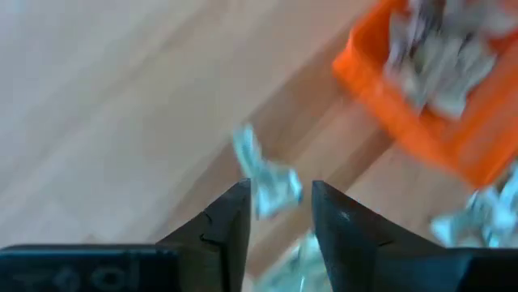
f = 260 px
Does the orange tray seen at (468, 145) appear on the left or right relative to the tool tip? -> Right
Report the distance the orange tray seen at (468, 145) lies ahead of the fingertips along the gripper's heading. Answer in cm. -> 5.9 centimeters
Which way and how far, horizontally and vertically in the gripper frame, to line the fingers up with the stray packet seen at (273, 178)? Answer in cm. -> Left 0.1 centimeters, down 2.6 centimeters
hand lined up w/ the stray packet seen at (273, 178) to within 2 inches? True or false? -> True
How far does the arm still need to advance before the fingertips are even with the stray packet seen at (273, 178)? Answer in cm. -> 6.6 centimeters
